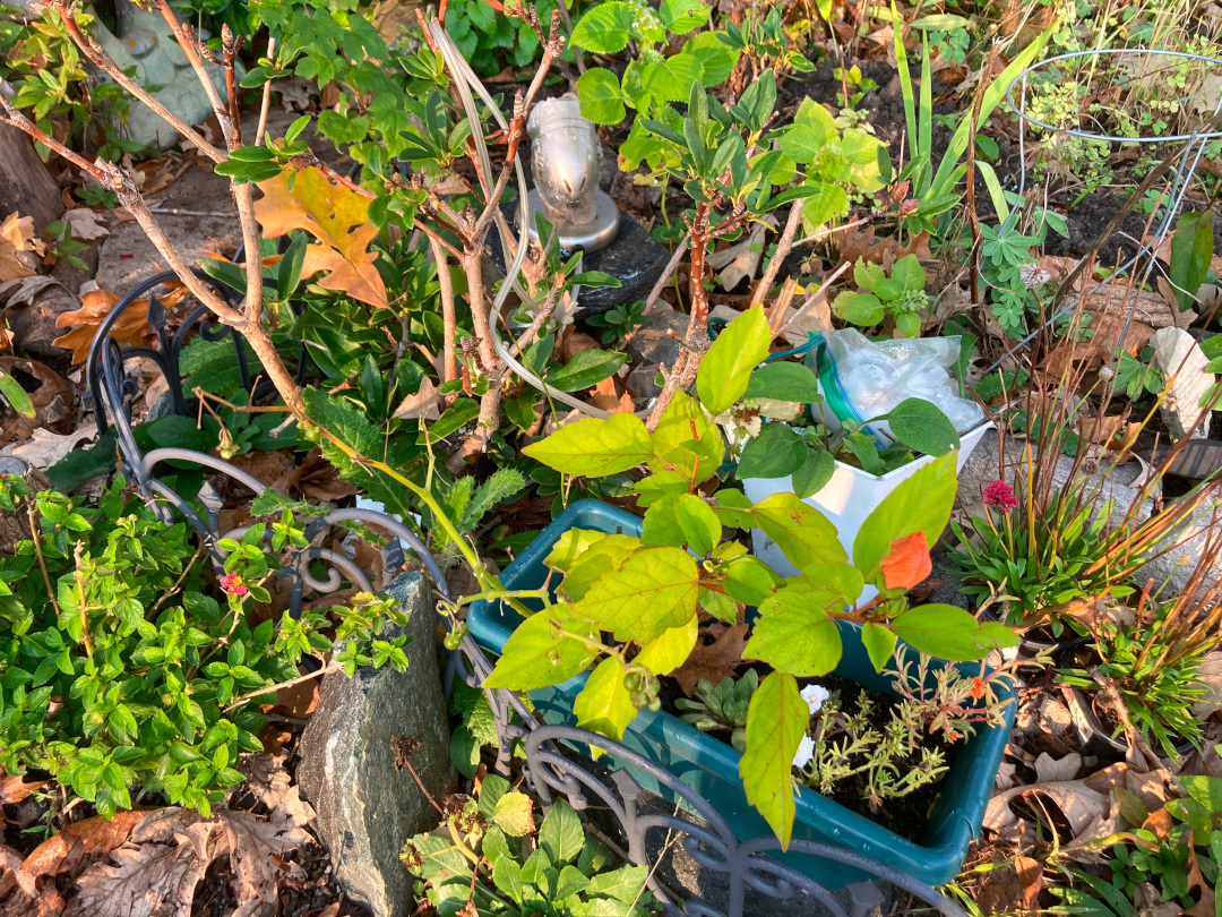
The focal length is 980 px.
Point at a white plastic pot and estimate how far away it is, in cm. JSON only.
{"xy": [844, 502], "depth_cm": 79.0}
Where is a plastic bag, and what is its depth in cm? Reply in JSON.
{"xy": [888, 379], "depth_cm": 83.2}
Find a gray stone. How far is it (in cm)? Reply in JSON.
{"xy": [1060, 477], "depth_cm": 95.4}
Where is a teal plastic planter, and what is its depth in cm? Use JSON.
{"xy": [721, 757], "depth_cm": 60.9}
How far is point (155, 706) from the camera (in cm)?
70.5
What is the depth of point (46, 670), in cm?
70.9
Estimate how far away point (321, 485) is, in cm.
96.1
